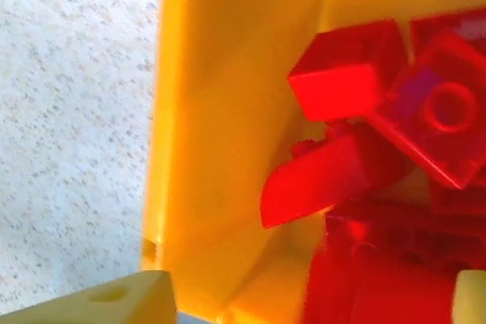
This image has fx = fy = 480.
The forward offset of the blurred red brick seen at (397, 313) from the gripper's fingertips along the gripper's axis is 2 cm.
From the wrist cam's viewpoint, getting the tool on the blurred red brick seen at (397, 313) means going down.
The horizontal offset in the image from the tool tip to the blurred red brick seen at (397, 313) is 2 cm to the right.
